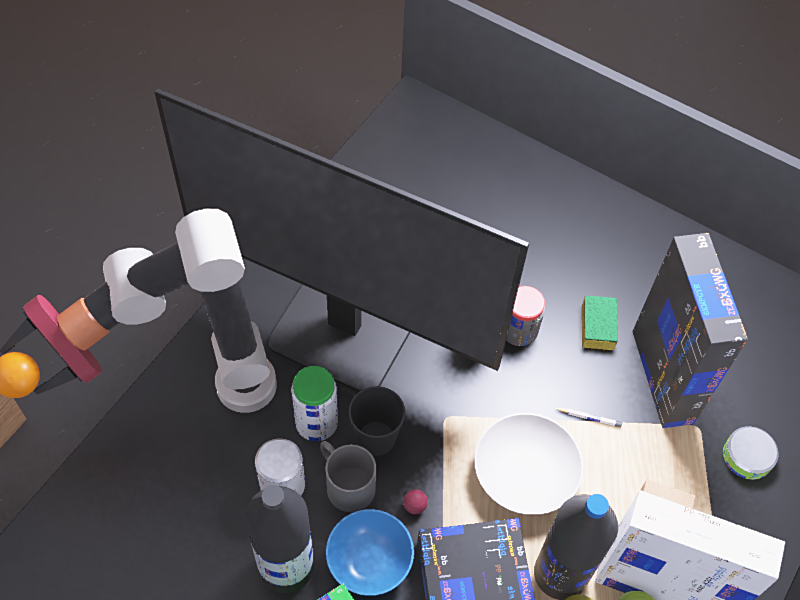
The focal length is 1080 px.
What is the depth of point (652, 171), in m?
2.056
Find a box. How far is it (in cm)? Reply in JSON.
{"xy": [688, 330], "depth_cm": 168.4}
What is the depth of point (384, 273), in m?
1.680
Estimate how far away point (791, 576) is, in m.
1.734
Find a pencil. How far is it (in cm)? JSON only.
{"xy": [591, 417], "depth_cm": 185.7}
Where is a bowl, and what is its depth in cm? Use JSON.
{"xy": [370, 552], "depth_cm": 172.8}
